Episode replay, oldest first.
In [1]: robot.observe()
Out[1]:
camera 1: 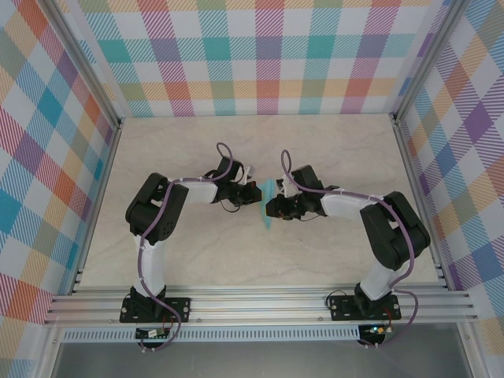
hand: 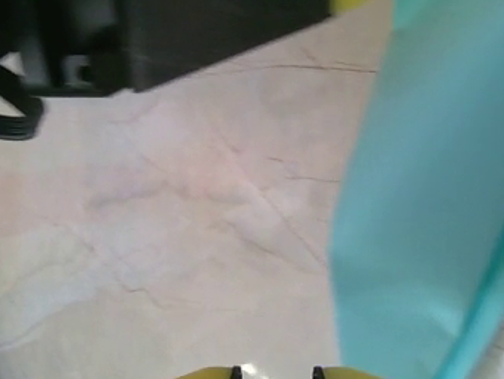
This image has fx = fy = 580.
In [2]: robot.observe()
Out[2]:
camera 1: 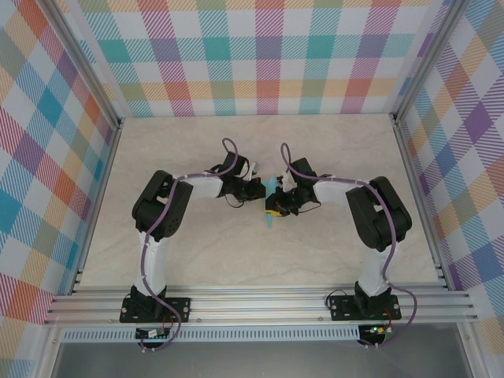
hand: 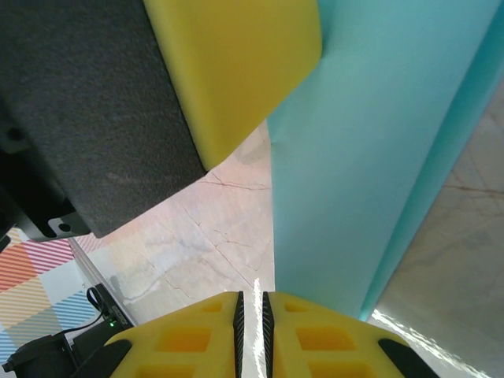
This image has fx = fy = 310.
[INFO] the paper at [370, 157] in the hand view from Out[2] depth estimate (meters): 0.080
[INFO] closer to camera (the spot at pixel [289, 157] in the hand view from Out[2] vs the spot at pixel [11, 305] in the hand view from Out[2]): spot at pixel [289, 157] in the hand view from Out[2]
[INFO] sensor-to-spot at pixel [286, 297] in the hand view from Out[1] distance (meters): 0.161
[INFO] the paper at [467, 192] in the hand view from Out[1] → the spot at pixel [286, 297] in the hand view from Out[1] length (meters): 0.065
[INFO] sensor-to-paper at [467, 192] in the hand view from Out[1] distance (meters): 0.113
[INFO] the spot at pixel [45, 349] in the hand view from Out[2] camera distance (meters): 0.382
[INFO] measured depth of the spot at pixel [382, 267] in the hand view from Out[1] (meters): 0.130
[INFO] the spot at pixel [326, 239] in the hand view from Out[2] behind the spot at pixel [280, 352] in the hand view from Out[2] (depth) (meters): 0.044
